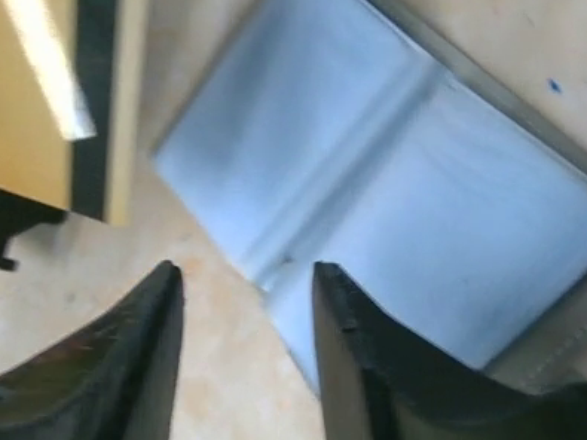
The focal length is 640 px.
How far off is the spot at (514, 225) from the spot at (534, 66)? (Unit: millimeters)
48 millimeters
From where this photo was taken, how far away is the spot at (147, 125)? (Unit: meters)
0.291 meters
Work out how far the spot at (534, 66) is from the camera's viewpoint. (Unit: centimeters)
17.9 centimeters
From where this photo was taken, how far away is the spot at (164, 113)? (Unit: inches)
11.2 inches
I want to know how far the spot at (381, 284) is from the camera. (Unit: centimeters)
18.5 centimeters
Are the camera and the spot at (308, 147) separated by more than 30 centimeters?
no
